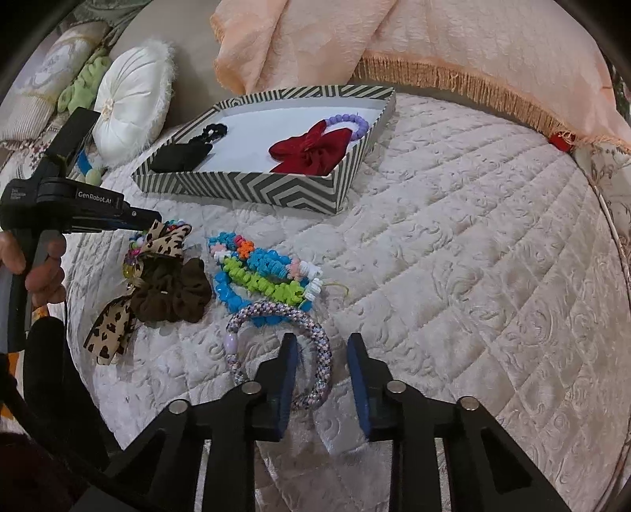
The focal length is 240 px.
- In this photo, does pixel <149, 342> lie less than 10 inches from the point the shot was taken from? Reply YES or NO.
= YES
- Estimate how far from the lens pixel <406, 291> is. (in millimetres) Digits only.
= 135
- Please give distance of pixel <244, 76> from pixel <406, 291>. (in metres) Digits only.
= 0.519
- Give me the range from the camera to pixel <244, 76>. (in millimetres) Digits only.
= 353
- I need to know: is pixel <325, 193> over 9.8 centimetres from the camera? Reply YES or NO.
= YES
